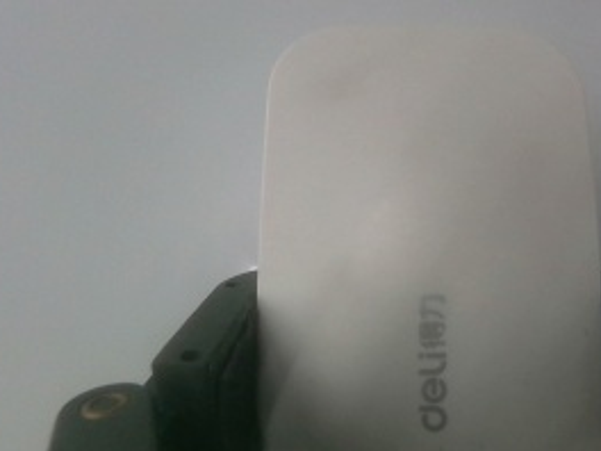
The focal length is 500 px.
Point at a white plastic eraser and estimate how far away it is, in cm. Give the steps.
Pixel: (429, 283)
Edges: (258, 287), (599, 287)
Size in the image = 599 - 258 = 341 px
True size ≈ 6.1 cm
Distance = focal length * true size / size in the image = 500 * 6.1 / 341 = 8.9 cm
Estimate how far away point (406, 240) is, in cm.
8.9
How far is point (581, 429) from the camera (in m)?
0.085
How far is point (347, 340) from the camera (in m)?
0.086
